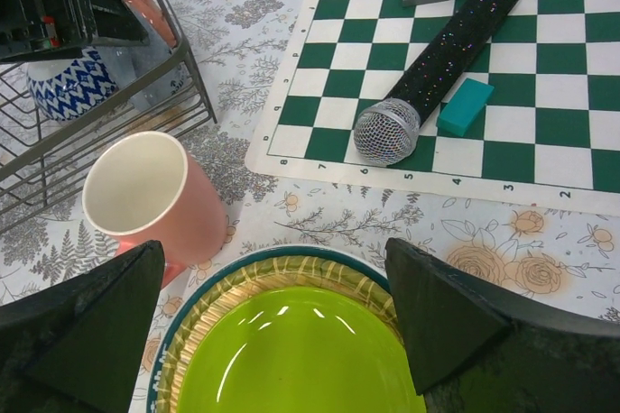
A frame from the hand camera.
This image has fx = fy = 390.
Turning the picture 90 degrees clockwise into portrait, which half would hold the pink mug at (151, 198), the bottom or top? top
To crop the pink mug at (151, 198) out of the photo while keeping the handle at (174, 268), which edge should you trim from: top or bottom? top
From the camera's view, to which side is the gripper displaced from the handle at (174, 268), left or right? right
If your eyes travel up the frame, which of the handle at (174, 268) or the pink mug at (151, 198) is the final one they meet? the pink mug
